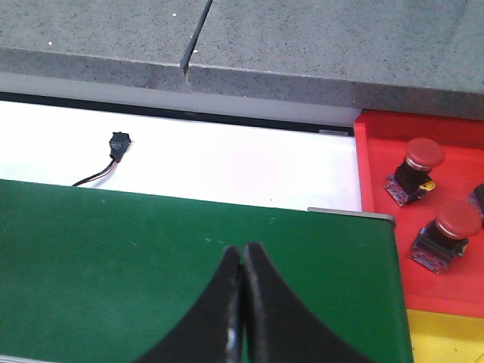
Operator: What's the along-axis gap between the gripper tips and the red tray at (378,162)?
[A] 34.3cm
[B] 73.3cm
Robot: A
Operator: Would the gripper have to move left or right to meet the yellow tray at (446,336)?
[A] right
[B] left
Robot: A
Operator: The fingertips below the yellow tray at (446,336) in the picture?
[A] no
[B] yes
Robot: A
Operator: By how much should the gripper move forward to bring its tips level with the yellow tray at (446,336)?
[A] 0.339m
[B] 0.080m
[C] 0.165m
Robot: C
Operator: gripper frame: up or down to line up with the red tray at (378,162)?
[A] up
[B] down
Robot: B
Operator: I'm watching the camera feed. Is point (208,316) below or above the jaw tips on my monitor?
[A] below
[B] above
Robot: A
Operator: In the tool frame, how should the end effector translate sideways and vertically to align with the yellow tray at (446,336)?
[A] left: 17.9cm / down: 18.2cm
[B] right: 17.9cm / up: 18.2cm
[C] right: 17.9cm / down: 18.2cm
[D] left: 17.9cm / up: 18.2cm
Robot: C
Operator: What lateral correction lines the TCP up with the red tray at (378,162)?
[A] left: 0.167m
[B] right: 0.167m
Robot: B
